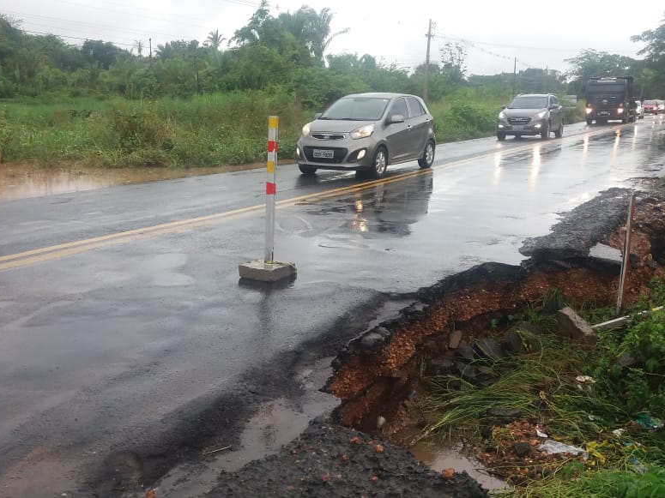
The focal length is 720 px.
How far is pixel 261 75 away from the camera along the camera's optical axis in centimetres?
2921

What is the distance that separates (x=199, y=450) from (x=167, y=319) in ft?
6.43

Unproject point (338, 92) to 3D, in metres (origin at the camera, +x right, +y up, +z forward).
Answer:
(0.24, 6.42, 29.55)

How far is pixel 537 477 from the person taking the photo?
395 centimetres

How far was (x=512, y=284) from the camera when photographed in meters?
6.79

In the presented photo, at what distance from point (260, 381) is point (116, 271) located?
277cm

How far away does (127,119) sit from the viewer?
17.8m

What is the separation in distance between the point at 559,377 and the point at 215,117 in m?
17.5

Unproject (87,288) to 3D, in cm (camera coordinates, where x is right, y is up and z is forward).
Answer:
(-200, -32, 585)

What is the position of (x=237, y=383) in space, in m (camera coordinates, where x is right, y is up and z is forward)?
(-0.54, -0.77, 4.11)

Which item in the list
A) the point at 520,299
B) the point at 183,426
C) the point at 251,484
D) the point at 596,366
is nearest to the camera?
the point at 251,484

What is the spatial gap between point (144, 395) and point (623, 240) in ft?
21.4

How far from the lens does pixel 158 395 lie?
3900mm

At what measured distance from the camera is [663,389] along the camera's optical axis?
15.1 feet

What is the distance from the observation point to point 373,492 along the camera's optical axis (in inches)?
120

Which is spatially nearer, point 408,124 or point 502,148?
point 408,124

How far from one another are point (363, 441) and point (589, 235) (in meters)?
5.57

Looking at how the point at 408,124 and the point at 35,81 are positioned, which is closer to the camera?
the point at 408,124

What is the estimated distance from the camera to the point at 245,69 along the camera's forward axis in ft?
96.1

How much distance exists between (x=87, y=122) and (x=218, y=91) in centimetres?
889

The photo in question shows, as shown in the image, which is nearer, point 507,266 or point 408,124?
point 507,266

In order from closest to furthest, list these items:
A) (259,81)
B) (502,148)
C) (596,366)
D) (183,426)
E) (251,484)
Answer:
(251,484)
(183,426)
(596,366)
(502,148)
(259,81)

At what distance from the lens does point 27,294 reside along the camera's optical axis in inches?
222
